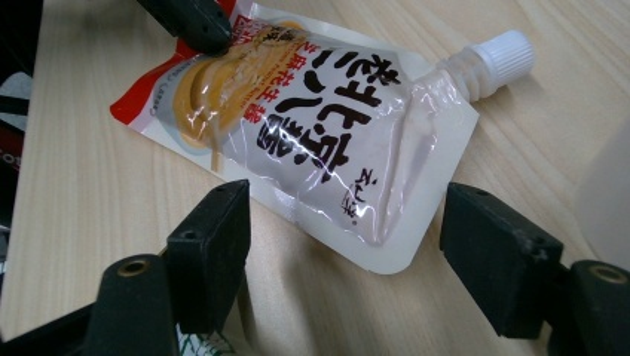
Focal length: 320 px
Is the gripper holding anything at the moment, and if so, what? No, the gripper's jaws are open and aren't holding anything.
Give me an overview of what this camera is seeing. A printed food pouch with a screw cap lies on a light wood-grain surface, with noodles pictured on it and large Chinese characters. Dark gripper fingers reach in from the bottom of the view, and another dark object overlaps the pouch near the top. Part of a pale object shows at the right edge.
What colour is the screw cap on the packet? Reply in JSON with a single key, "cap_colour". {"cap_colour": "white"}
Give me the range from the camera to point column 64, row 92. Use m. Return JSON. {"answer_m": 0.191}
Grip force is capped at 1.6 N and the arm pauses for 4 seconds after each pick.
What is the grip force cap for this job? 1.6 N
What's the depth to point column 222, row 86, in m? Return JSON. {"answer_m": 0.137}
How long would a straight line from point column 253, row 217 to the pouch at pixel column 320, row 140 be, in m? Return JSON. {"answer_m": 0.040}
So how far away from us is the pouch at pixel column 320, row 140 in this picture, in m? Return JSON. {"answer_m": 0.115}
